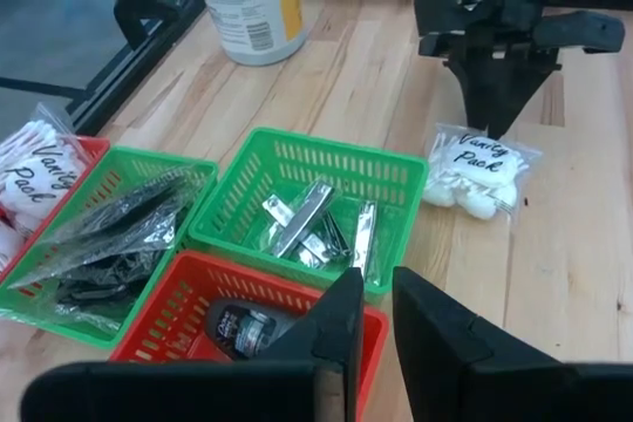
In the end effector's own frame, reaching the red basket at <165, 338> takes a move of 5.3 in left, 4.4 in down and 4.6 in forward.
Compared with the jaws, the green basket at <129, 165> is off to the left.
Along the tool axis, the green basket at <129, 165> sits beyond the tool tip by 9.1 in.
